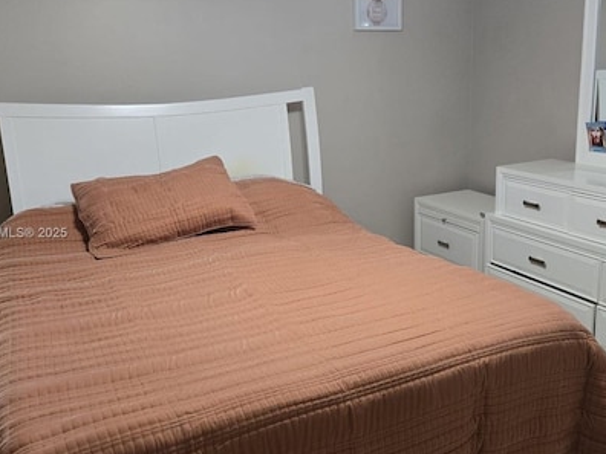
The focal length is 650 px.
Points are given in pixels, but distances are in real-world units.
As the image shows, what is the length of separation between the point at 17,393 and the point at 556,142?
2.68m

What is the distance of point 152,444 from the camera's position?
1.22 metres

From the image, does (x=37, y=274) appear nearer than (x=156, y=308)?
No

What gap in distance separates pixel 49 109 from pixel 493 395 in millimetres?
2166

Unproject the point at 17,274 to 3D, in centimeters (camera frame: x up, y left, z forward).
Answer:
(-16, 93, 223)

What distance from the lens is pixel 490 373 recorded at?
4.91 ft

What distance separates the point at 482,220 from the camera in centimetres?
312

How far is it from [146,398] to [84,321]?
52 cm

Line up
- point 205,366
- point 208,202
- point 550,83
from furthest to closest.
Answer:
1. point 550,83
2. point 208,202
3. point 205,366

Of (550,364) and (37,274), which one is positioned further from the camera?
(37,274)

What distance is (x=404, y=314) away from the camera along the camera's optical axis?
5.61 ft

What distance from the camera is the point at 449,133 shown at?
12.3ft

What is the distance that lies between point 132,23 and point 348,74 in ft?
3.56

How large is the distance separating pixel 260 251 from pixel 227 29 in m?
1.29

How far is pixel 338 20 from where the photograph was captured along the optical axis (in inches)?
132

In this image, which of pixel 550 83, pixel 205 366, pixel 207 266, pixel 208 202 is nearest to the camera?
pixel 205 366

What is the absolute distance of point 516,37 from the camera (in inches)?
132

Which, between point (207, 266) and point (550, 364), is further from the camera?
point (207, 266)

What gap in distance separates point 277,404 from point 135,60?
2149mm

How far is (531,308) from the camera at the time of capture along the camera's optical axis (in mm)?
1707

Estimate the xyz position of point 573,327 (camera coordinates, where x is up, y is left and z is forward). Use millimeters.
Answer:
(-263, -702, 1640)

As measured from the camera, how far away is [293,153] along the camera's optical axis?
3.37 m

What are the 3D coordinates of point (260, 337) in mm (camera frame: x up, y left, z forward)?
(-273, 102, 1625)
